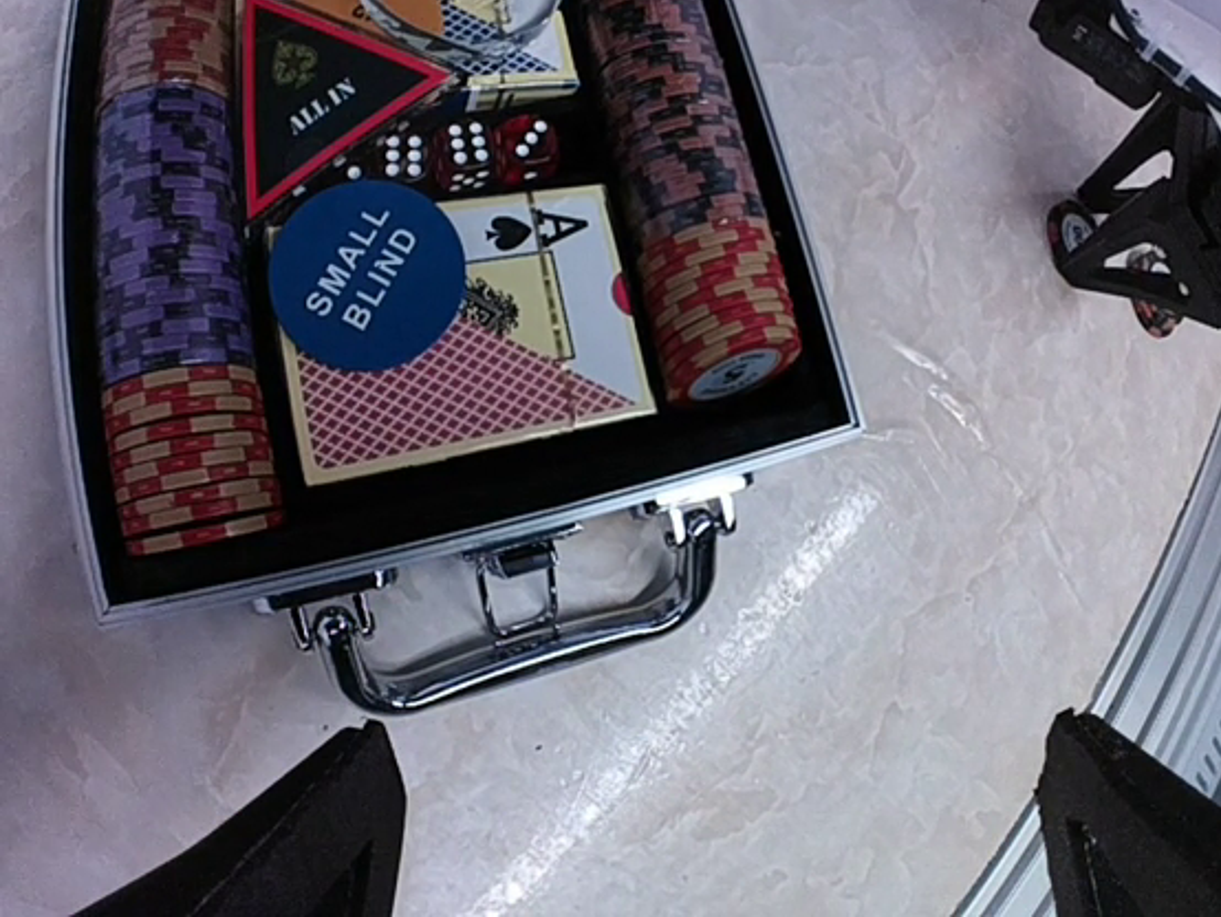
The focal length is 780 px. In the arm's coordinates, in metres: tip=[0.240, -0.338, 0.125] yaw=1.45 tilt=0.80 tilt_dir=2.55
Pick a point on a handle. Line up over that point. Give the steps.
Handle: at (521, 651)
Spot straight below the gripper: (538, 676)
Offset right in the image ≈ -0.004 m
Offset up in the image ≈ 0.008 m
Image right, in the arm's axes = (cos(yaw), sin(yaw)) = (cos(1.45), sin(1.45)) = (0.121, 0.993)
Image up, in the arm's axes = (-sin(yaw), cos(yaw)) = (-0.993, 0.121)
Move = offset right · image right + offset up · image up = -0.004 · (0.121, 0.993) + 0.008 · (-0.993, 0.121) = (-0.008, -0.003) m
Goal = tip + move = (0.240, -0.338) + (-0.008, -0.003) = (0.232, -0.341) m
Distance to move = √((-0.008)² + (-0.003)²) = 0.009 m
Lined up to begin with (within 0.02 m)? 0.009 < 0.02, so yes
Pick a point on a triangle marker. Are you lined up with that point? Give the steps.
Triangle marker: at (325, 84)
Spot straight below the gripper: (538, 676)
Offset right in the image ≈ -0.067 m
Offset up in the image ≈ 0.141 m
Image right, in the arm's axes = (cos(yaw), sin(yaw)) = (cos(1.45), sin(1.45)) = (0.121, 0.993)
Image up, in the arm's axes = (-sin(yaw), cos(yaw)) = (-0.993, 0.121)
Move = offset right · image right + offset up · image up = -0.067 · (0.121, 0.993) + 0.141 · (-0.993, 0.121) = (-0.148, -0.049) m
Goal = tip + move = (0.240, -0.338) + (-0.148, -0.049) = (0.092, -0.387) m
Distance to move = √((-0.148)² + (-0.049)²) = 0.156 m
Lined up (within 0.02 m)? 0.156 ≥ 0.02, so no
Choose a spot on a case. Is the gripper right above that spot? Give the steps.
Case: at (673, 466)
Spot straight below the gripper: (538, 676)
Offset right in the image ≈ 0.030 m
Offset up in the image ≈ 0.055 m
Image right, in the arm's axes = (cos(yaw), sin(yaw)) = (cos(1.45), sin(1.45)) = (0.121, 0.993)
Image up, in the arm's axes = (-sin(yaw), cos(yaw)) = (-0.993, 0.121)
Move = offset right · image right + offset up · image up = 0.030 · (0.121, 0.993) + 0.055 · (-0.993, 0.121) = (-0.051, 0.036) m
Goal = tip + move = (0.240, -0.338) + (-0.051, 0.036) = (0.189, -0.302) m
Distance to move = √((-0.051)² + 0.036²) = 0.062 m
Lined up (within 0.02 m)? 0.062 ≥ 0.02, so no
